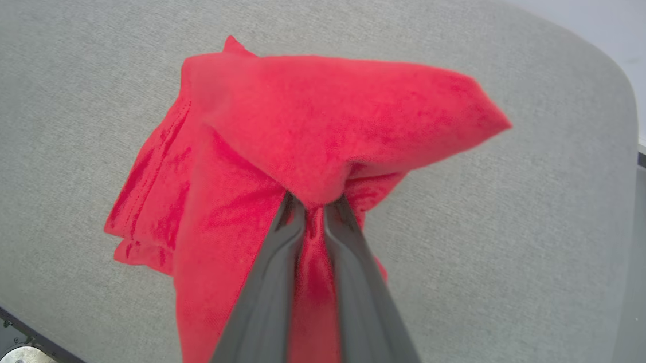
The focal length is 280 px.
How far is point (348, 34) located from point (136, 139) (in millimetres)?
218

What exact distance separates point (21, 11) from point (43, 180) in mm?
187

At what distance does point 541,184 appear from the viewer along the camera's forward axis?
26.1cm

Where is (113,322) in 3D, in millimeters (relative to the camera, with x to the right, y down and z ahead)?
(-167, 112, 214)

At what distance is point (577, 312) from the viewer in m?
0.240

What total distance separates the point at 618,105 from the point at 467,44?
18.8 cm

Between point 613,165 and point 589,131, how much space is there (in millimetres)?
40

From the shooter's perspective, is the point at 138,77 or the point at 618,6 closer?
the point at 138,77

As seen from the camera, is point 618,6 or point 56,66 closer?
point 56,66

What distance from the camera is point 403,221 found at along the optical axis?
237mm

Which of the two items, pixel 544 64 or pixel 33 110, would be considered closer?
pixel 33 110

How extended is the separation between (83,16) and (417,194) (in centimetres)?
36.0

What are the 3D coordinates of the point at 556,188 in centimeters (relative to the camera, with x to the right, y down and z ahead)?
(21.5, 0.7, 26.2)

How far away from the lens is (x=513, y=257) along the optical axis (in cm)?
24.3

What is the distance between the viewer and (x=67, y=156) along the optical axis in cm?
22.4

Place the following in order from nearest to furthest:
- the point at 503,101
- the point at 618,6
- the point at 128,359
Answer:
the point at 128,359 → the point at 503,101 → the point at 618,6

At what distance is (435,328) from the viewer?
22.6 centimetres

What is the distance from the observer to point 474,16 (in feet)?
1.009

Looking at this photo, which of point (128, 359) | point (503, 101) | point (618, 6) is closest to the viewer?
point (128, 359)

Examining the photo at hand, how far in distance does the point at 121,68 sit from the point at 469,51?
34.0 centimetres

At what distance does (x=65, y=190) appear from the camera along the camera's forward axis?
0.220m

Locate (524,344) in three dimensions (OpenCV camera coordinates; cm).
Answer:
(16.4, 13.3, 23.1)

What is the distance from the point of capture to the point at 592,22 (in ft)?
1.477
